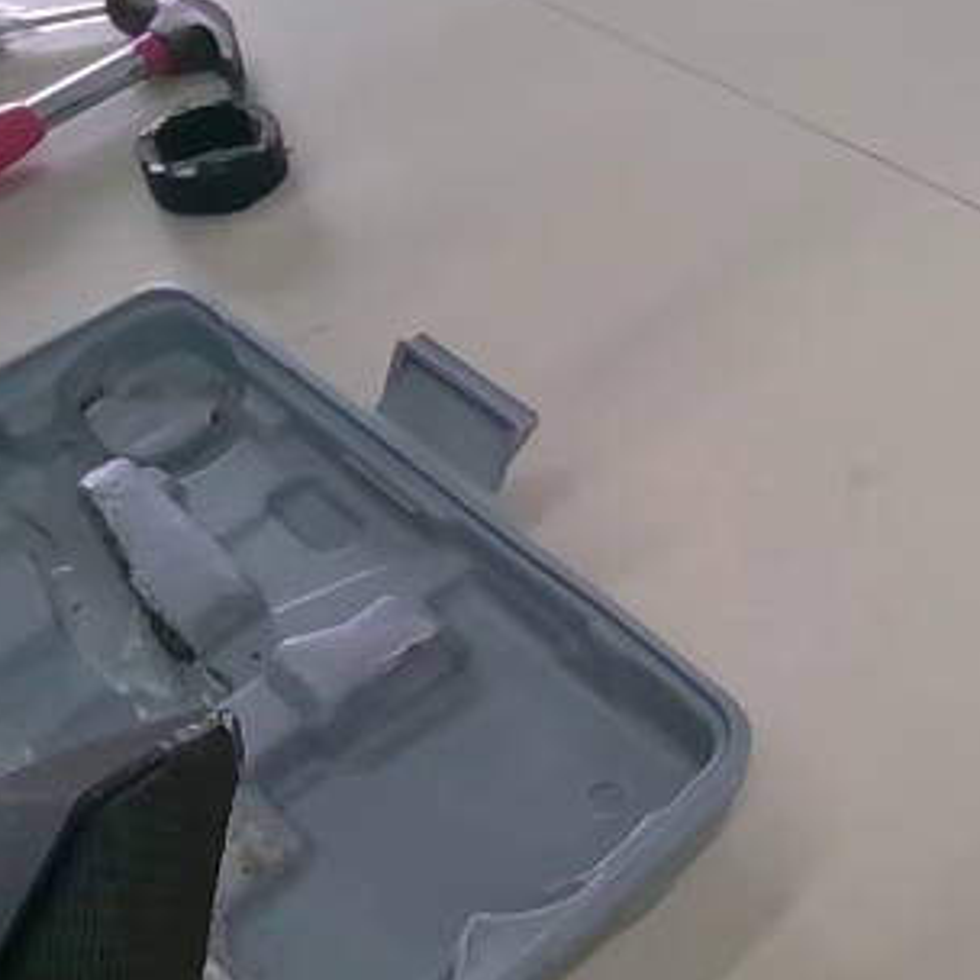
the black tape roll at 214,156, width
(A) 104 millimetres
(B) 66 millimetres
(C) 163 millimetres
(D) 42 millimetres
D
